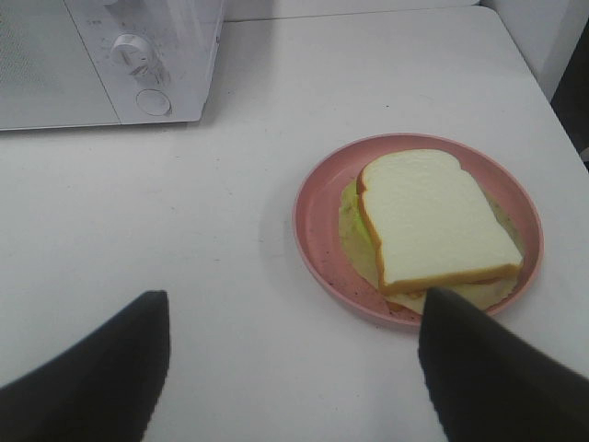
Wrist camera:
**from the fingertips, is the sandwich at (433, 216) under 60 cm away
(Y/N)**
Y

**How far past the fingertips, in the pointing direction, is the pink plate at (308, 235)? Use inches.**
~11.2 in

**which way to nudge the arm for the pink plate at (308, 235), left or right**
Right

